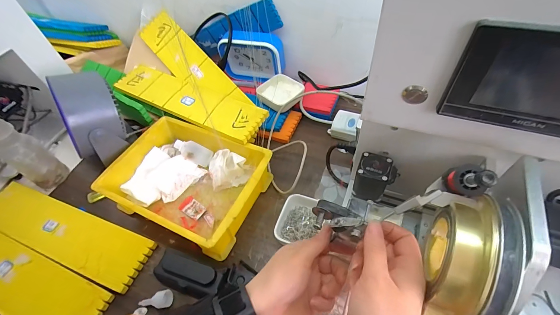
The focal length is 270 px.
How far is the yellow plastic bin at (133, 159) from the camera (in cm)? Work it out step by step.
Opposite edges: (102, 172), (235, 243)
True size ≈ 25.5 cm
Size in pixels = √((235 − 102)² + (243 − 172)²) = 151 px
Depth = focal length × true size ÷ size in pixels = 270 × 25.5 ÷ 151 = 45.6 cm
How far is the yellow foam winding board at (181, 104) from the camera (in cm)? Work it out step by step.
Opposite edges: (125, 74), (258, 129)
True size ≈ 28.6 cm
Size in pixels = √((258 − 125)² + (129 − 74)²) = 144 px
Depth = focal length × true size ÷ size in pixels = 270 × 28.6 ÷ 144 = 53.6 cm
